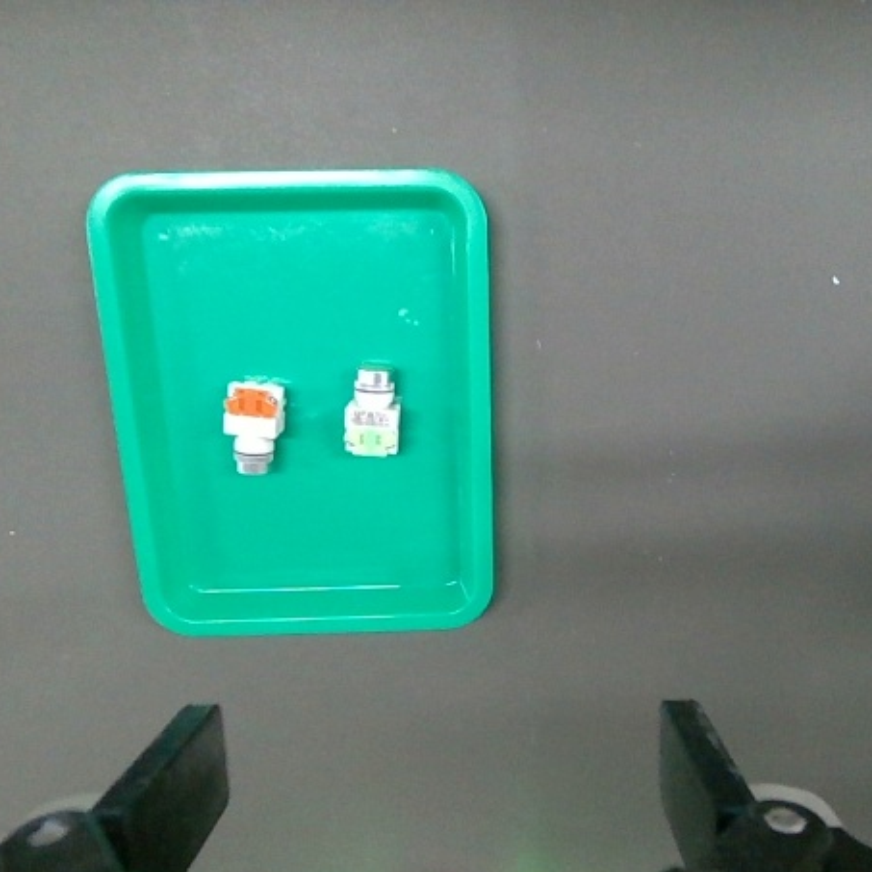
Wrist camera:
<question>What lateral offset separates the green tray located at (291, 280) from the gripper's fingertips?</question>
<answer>13.3 cm to the left</answer>
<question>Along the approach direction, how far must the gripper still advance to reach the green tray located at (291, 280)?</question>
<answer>~37.8 cm</answer>
